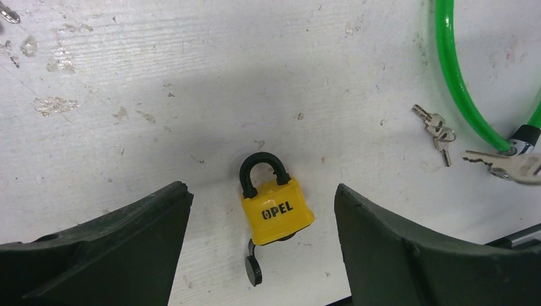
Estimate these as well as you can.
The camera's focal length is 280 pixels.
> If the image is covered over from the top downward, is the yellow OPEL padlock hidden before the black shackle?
No.
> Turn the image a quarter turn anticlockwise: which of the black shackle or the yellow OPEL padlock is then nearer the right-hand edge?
The yellow OPEL padlock.
